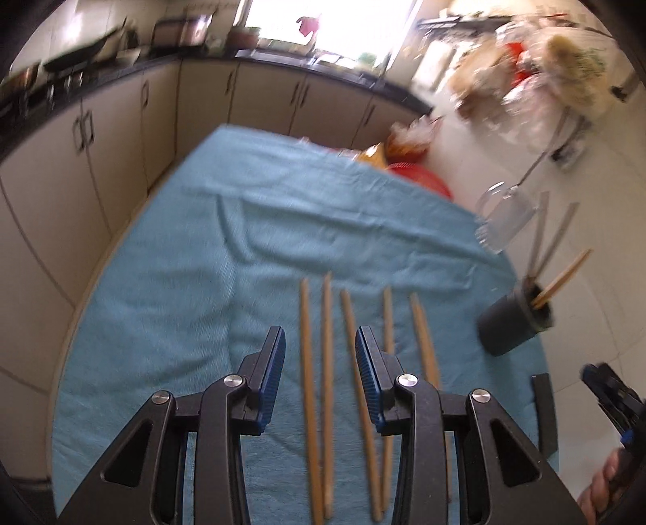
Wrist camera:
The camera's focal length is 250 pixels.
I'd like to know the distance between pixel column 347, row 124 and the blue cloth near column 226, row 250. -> approx. 49.5 inches
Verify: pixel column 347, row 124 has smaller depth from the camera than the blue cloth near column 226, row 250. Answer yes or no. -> no
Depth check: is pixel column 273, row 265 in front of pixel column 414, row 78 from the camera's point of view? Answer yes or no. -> yes
